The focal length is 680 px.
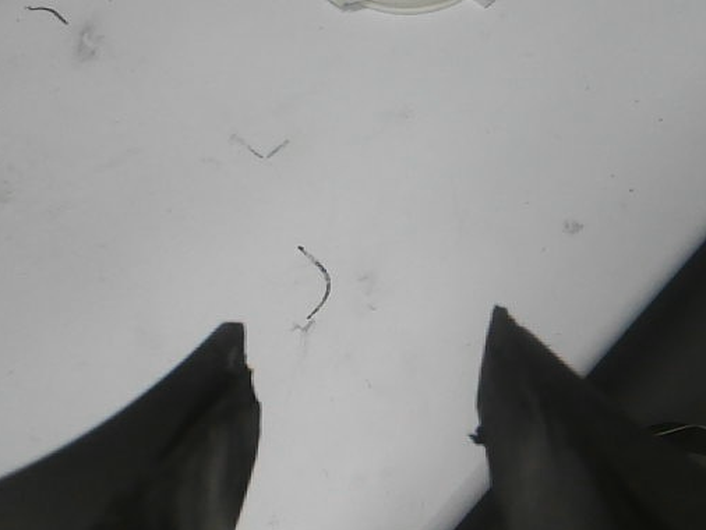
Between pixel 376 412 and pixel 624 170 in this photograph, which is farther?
pixel 624 170

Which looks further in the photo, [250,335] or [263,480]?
[250,335]

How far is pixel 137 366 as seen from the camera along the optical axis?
1.166 ft

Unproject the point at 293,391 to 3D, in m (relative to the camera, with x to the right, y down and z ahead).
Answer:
(-0.029, 0.062, 0.345)

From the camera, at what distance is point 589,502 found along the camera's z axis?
81mm

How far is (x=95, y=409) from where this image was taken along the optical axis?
0.348 metres

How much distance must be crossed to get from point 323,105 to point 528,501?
34.3 cm

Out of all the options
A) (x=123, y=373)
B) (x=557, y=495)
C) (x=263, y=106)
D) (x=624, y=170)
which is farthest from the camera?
(x=263, y=106)

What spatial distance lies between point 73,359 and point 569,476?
322 millimetres

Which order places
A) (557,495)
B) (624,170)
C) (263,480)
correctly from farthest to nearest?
(624,170) > (263,480) > (557,495)

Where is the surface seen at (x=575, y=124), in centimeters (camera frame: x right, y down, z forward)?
(13.2, -8.3, 39.7)

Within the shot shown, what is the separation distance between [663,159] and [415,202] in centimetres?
14.4

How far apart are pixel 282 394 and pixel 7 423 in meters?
0.134

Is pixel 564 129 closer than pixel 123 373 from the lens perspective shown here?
No

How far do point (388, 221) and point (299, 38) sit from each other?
14.5cm

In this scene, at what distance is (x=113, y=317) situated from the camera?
0.367 metres

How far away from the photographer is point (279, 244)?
378 millimetres

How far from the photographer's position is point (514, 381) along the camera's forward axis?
0.340 feet

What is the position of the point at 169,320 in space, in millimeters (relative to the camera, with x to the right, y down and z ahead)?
(-96, 28, 364)

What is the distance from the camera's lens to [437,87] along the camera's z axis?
414 millimetres

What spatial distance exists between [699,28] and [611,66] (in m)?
0.065

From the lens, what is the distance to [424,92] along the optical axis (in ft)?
1.355

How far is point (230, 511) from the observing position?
4.20 inches
